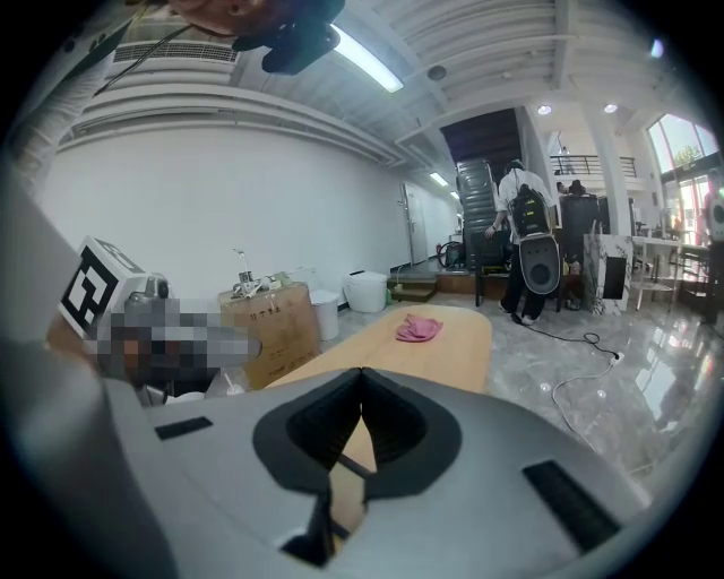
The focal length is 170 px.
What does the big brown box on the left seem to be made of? Cardboard
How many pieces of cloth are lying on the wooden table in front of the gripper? One
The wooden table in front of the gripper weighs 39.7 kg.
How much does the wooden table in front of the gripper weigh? The wooden table weighs 39.7 kg.
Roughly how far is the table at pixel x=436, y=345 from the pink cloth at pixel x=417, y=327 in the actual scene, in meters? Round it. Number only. 0.1
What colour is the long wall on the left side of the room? White
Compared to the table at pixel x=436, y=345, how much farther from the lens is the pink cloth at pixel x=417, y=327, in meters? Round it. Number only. 0.1
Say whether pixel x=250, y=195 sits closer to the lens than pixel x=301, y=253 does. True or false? true
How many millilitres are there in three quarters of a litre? 750 millilitres
